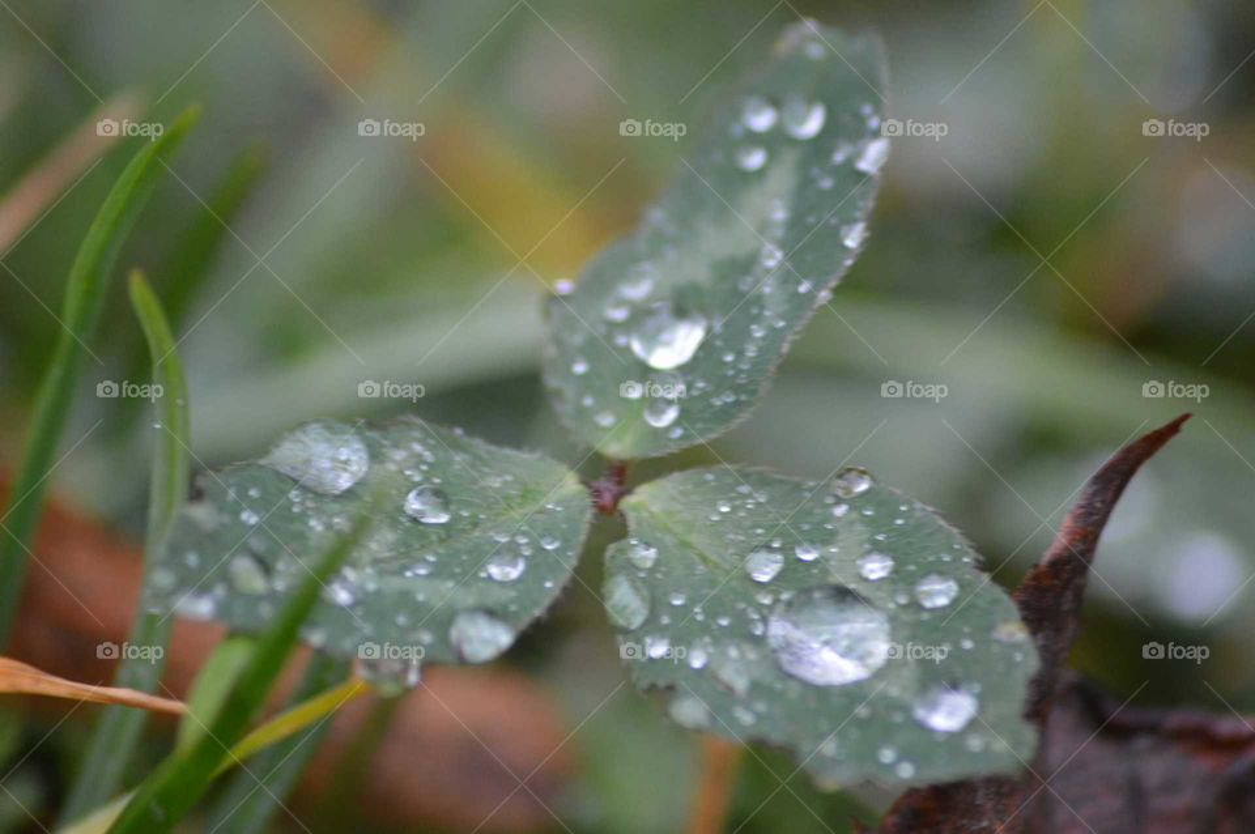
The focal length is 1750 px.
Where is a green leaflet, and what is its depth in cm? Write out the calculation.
Position in the image: (411, 556)
Edge pixels: (167, 548), (583, 536)
Size in the image = sqrt((583 - 167)^2 + (548 - 536)^2) = 416 px
Physical size: about 1.5 cm
Depth = focal length * physical size / size in the image = 1750 * 1.5 / 416 = 6.3 cm
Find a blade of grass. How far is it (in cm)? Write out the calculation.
Position in the image: (160, 515)
Edge pixels: (101, 801), (144, 280)
Size in the image = sqrt((144 - 101)^2 + (801 - 280)^2) = 523 px
Physical size: about 2.0 cm
Depth = focal length * physical size / size in the image = 1750 * 2.0 / 523 = 6.7 cm
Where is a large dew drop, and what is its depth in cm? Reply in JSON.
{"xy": [829, 637], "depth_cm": 6.0}
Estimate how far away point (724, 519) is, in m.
0.07
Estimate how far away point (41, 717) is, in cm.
8.8
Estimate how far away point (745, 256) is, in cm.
7.3
